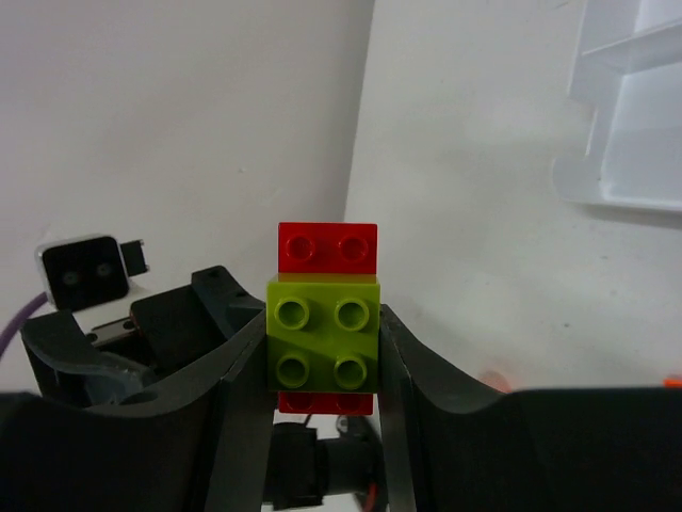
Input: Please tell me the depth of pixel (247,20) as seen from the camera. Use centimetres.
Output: 64.0 centimetres.
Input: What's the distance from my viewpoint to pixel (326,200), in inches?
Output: 29.3 inches.
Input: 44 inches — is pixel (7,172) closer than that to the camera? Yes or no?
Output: Yes.
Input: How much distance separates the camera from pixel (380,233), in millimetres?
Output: 542 millimetres.
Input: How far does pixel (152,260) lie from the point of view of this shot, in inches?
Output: 26.6 inches.
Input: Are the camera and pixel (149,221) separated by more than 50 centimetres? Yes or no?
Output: Yes.
